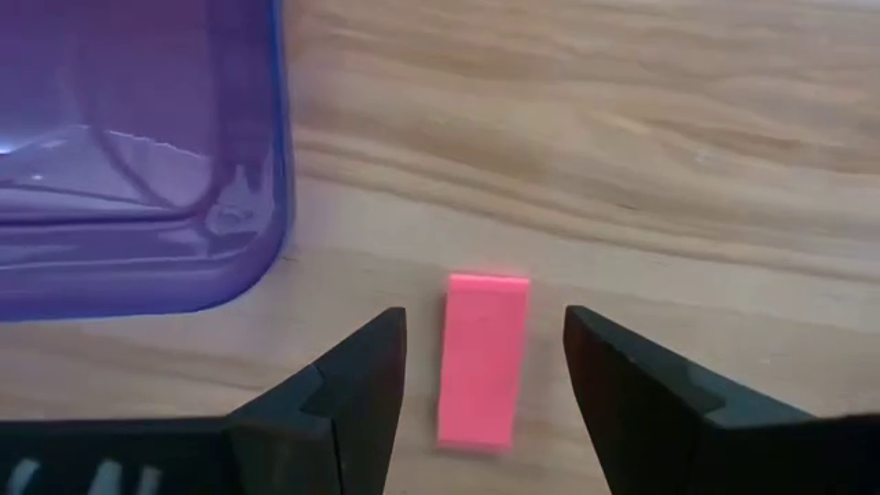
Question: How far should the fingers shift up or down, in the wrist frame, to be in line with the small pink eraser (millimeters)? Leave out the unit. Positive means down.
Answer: +13

